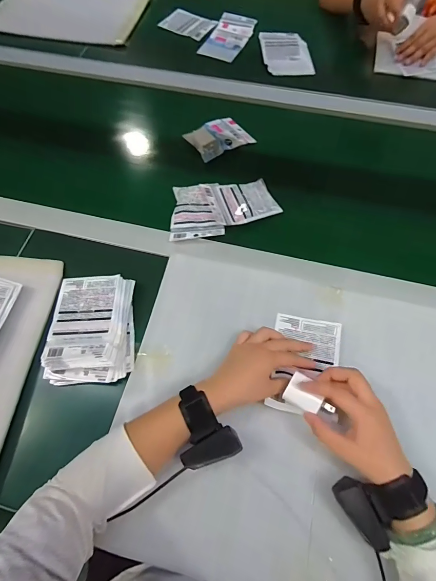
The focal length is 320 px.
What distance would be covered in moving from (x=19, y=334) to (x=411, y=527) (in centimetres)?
56.5

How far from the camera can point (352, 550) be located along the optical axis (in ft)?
1.249

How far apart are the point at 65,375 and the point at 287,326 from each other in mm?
331

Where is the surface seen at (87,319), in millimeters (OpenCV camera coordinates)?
(-198, 45, 480)

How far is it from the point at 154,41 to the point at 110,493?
3.224ft

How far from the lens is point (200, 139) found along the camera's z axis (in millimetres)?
657

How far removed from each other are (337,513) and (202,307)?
32.0 cm

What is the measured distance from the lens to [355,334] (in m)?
0.486

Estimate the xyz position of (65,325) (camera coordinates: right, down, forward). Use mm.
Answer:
(-229, 53, 475)

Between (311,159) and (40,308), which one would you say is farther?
(311,159)

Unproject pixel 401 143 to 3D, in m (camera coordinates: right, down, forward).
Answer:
(0.407, -0.327, 0.702)

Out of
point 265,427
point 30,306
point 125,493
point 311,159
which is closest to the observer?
point 125,493

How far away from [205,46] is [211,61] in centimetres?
4.0

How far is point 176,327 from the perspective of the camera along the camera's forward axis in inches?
19.06

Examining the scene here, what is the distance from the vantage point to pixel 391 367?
18.36 inches

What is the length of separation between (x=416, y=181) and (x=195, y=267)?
55.3cm

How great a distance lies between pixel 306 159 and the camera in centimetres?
80.3

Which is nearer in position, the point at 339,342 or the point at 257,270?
the point at 339,342

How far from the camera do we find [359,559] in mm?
377

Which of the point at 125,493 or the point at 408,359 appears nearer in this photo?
the point at 125,493

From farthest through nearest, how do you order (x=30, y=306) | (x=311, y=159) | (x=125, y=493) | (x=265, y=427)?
(x=311, y=159) → (x=30, y=306) → (x=265, y=427) → (x=125, y=493)

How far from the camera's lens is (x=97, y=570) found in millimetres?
511

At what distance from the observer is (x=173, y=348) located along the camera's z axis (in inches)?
18.54
